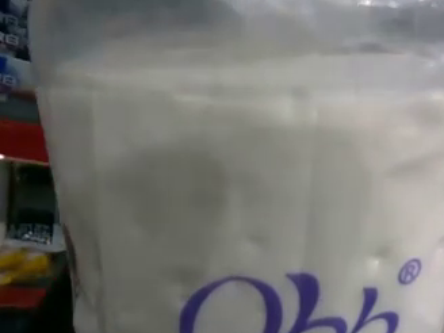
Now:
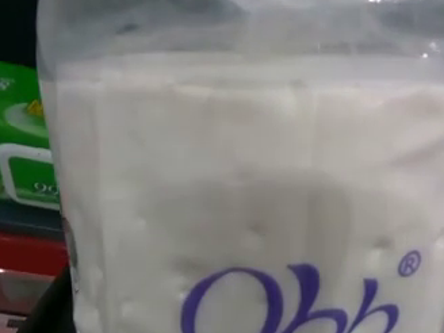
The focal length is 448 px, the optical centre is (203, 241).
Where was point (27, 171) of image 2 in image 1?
out of view
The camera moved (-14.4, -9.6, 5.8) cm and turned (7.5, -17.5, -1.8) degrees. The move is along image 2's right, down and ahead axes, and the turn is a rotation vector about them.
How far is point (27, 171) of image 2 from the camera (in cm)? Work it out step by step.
Match in image 1: out of view, so can't triangulate
Depth ≈ 32.7 cm
